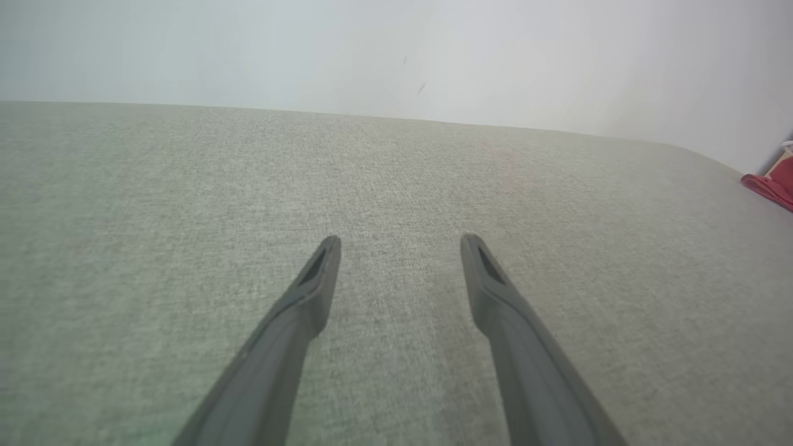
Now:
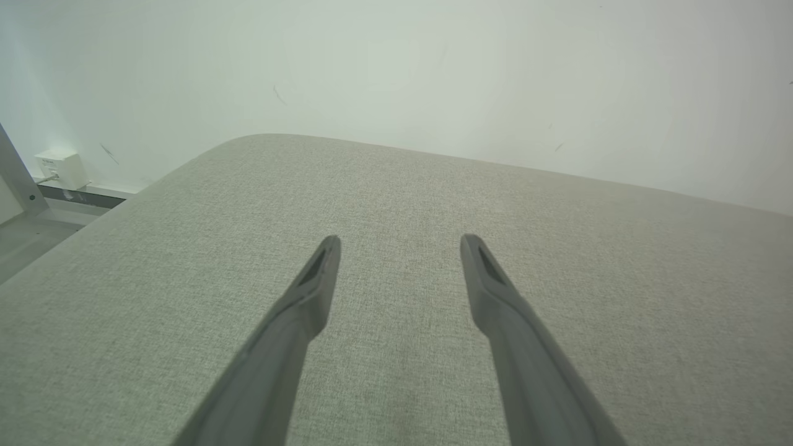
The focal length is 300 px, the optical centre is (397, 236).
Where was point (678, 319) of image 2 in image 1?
[689, 407]
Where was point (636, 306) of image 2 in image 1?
[614, 411]
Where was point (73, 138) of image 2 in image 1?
out of view
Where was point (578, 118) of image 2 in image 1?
[437, 42]
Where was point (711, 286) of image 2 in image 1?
[688, 283]
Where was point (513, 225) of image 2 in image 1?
[318, 238]
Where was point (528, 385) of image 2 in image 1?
on the gripper
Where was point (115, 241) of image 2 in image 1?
out of view
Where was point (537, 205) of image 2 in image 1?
[379, 177]
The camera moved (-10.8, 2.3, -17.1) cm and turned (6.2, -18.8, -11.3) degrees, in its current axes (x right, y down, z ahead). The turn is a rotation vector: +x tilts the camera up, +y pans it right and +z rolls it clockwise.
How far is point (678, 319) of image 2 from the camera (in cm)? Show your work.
In image 1: (689, 407)
Lens distortion: too large to triangulate
Depth ≈ 22.5 cm
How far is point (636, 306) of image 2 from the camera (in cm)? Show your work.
In image 1: (614, 411)
Lens distortion: too large to triangulate
Depth ≈ 23.1 cm
